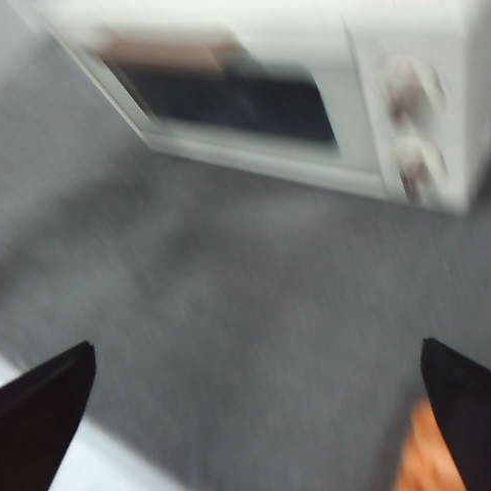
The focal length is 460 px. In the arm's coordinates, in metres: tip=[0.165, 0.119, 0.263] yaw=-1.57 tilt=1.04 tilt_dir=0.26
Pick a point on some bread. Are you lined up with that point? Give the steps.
Bread: at (429, 460)
Going straight down, the gripper lands at: (402, 486)
Offset right in the picture ≈ 0.020 m
Offset up in the picture ≈ 0.012 m
Picture right, in the arm's axes = (cos(yaw), sin(yaw)) = (cos(-1.57), sin(-1.57)) = (0.001, -1.000)
Picture up, in the arm's axes = (-sin(yaw), cos(yaw)) = (1.000, 0.001)
Move = offset right · picture right + offset up · picture up = 0.020 · (0.001, -1.000) + 0.012 · (1.000, 0.001) = (0.012, -0.020) m
Target = tip + move = (0.165, 0.119) + (0.012, -0.020) = (0.177, 0.099) m
Length of the move = √(0.012² + (-0.020)²) = 0.023 m
Lined up (within 0.02 m)? 0.023 ≥ 0.02, so no
